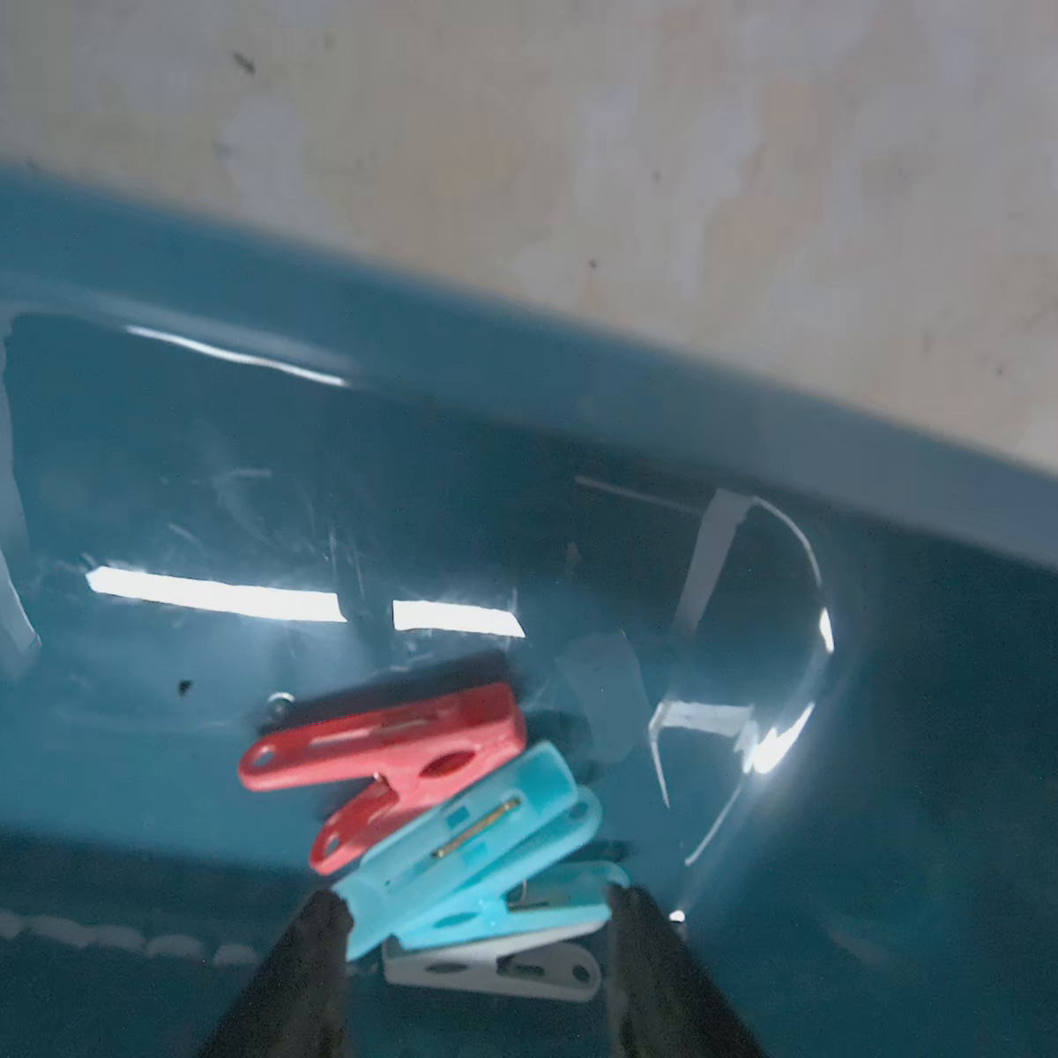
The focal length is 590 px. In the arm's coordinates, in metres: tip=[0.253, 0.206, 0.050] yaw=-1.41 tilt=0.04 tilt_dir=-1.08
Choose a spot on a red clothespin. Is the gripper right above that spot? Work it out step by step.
Red clothespin: pixel (437, 743)
Spot straight below the gripper: (481, 769)
Gap right in the picture ≈ -0.009 m
Gap up in the picture ≈ 0.007 m
Picture right, in the arm's axes = (cos(yaw), sin(yaw)) = (cos(-1.41), sin(-1.41)) = (0.160, -0.987)
Picture up, in the arm's axes = (-sin(yaw), cos(yaw)) = (0.987, 0.160)
Move = gap right × picture right + gap up × picture up = -0.009 × (0.160, -0.987) + 0.007 × (0.987, 0.160) = (0.005, 0.010) m
Goal = tip + move = (0.253, 0.206) + (0.005, 0.010) = (0.258, 0.216) m
Distance to move = √(0.005² + 0.010²) = 0.011 m
Lined up (within 0.02 m)? 0.011 < 0.02, so yes
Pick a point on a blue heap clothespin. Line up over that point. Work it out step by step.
Blue heap clothespin: pixel (450, 865)
Spot straight below the gripper: (481, 769)
Gap right in the picture ≈ -0.007 m
Gap up in the picture ≈ -0.022 m
Picture right, in the arm's axes = (cos(yaw), sin(yaw)) = (cos(-1.41), sin(-1.41)) = (0.160, -0.987)
Picture up, in the arm's axes = (-sin(yaw), cos(yaw)) = (0.987, 0.160)
Move = gap right × picture right + gap up × picture up = -0.007 × (0.160, -0.987) + (-0.022) × (0.987, 0.160) = (-0.023, 0.003) m
Goal = tip + move = (0.253, 0.206) + (-0.023, 0.003) = (0.230, 0.209) m
Distance to move = √((-0.023)² + 0.003²) = 0.023 m
Lined up before the move (within 0.02 m)? 0.023 ≥ 0.02, so no
